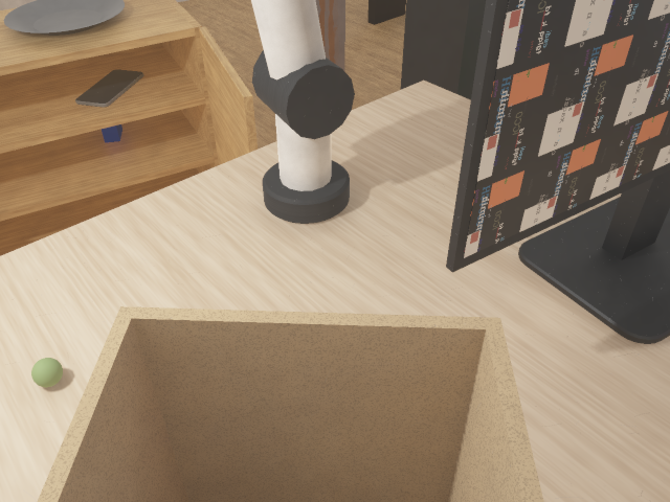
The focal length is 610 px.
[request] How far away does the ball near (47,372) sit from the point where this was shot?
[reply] about 21.0 inches
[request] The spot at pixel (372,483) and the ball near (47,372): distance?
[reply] about 12.3 inches
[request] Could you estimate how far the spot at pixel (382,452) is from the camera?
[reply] about 15.1 inches
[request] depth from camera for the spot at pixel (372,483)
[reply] about 16.1 inches
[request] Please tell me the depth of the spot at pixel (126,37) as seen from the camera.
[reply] about 43.3 inches
